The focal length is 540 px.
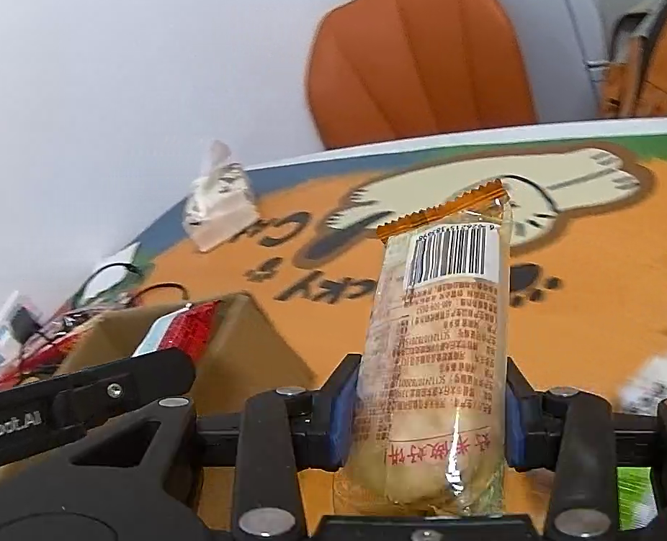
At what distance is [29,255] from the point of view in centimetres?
79.5

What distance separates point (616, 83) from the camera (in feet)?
2.29

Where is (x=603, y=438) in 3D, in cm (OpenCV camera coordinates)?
(4.1, 2.7, 7.4)

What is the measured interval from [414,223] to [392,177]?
1.487 feet

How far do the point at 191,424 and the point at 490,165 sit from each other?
471 millimetres

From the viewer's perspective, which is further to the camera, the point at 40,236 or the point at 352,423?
the point at 40,236

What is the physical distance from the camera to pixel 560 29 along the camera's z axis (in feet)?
3.16

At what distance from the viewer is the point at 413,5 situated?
3.422ft

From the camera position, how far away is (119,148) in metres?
0.89

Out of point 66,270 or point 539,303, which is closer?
point 539,303

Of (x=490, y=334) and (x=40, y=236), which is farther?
(x=40, y=236)

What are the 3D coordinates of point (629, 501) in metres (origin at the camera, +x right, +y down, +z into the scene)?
(0.111, 0.093, 0.174)

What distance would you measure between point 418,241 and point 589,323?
205 millimetres

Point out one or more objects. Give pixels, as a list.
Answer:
- clear pastry packet (440,340)

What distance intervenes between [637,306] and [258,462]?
0.28 metres

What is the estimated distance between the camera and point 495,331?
116mm

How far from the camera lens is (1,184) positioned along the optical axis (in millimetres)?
750

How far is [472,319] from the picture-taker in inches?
4.62
